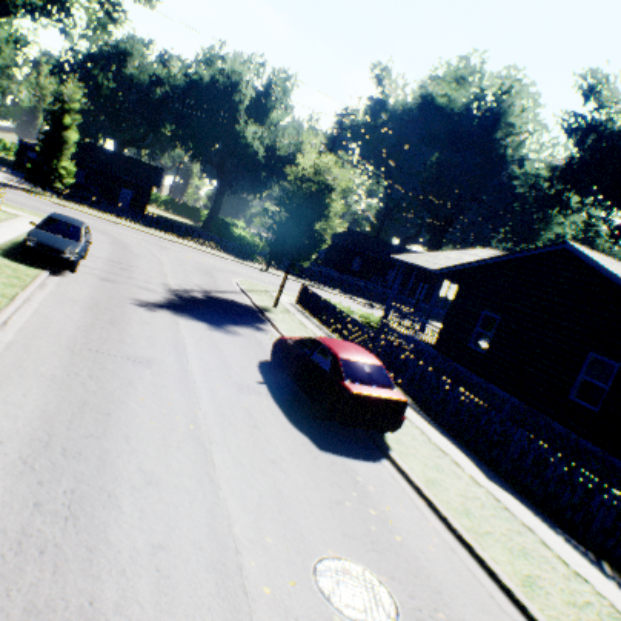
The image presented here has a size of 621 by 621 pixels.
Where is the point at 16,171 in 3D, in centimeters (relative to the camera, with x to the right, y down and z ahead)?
(-3250, -1539, 4965)

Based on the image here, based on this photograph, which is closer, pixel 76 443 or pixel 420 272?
pixel 76 443

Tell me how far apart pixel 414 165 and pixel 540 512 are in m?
69.7

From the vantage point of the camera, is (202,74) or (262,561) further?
(202,74)

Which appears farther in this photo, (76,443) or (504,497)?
(504,497)

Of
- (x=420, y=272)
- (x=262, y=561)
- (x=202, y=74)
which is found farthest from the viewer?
(x=420, y=272)

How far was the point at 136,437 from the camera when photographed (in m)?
7.87

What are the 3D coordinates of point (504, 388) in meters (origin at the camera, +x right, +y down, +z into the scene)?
(6.90, 2.76, 19.25)

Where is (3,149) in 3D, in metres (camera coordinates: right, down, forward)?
(-47.79, -25.08, 69.67)

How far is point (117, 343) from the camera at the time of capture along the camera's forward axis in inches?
457

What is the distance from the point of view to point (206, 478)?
7.59 meters

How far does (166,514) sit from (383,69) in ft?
276

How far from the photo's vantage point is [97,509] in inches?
233

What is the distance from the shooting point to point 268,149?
55.7 metres

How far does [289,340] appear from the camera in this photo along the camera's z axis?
45.4ft

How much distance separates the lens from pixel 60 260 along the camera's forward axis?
15.4 metres

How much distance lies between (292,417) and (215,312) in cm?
850

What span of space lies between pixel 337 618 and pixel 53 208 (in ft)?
107

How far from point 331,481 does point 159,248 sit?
82.8 ft

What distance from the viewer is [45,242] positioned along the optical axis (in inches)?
604

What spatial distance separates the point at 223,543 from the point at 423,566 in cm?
325

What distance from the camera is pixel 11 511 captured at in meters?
5.29

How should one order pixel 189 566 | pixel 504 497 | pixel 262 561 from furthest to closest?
1. pixel 504 497
2. pixel 262 561
3. pixel 189 566
